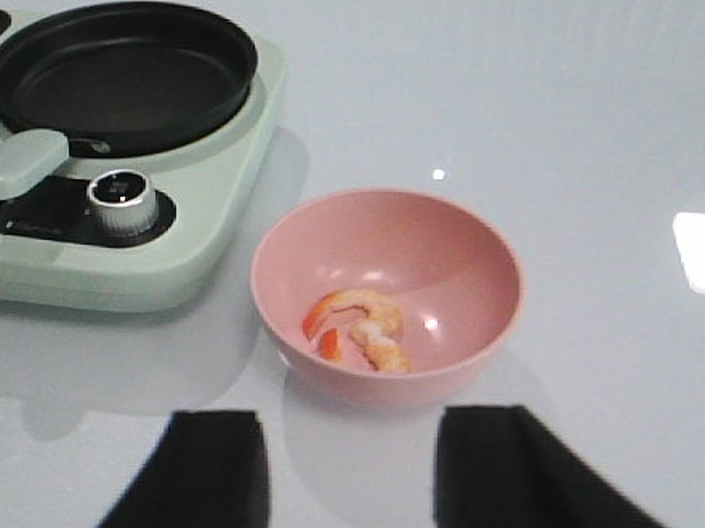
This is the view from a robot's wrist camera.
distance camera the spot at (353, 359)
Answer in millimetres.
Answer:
Roughly 403 millimetres.
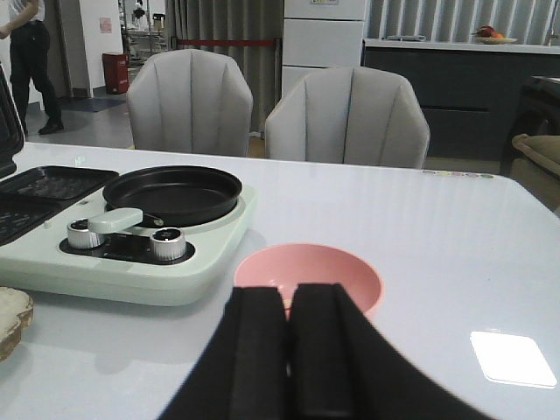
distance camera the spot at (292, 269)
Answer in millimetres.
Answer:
Roughly 432 millimetres.
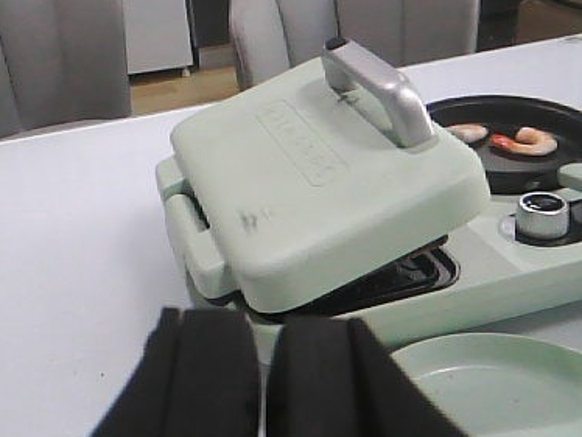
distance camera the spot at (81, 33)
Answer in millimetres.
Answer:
Roughly 1671 millimetres.
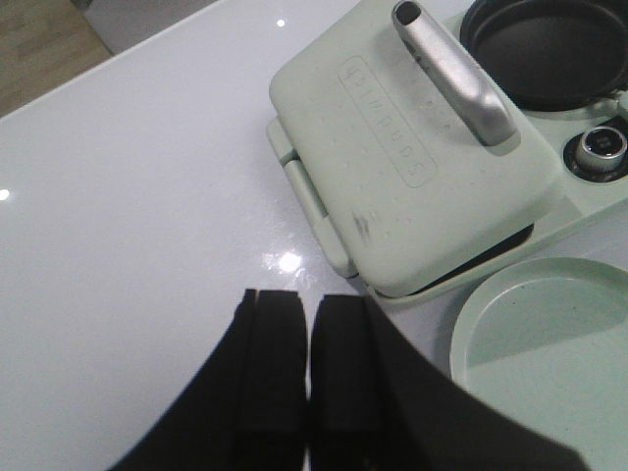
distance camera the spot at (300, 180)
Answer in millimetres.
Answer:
Roughly 441 millimetres.
